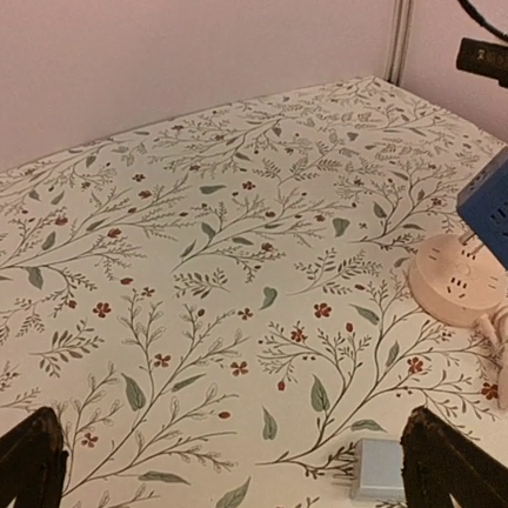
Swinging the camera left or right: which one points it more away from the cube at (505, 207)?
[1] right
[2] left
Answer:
2
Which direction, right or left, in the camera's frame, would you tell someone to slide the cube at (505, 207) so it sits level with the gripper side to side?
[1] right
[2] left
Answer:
2
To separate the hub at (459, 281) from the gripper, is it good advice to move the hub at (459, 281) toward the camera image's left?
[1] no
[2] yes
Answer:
1
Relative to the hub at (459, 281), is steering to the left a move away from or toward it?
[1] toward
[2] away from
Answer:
2
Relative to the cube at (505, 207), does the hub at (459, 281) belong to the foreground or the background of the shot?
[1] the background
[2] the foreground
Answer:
1
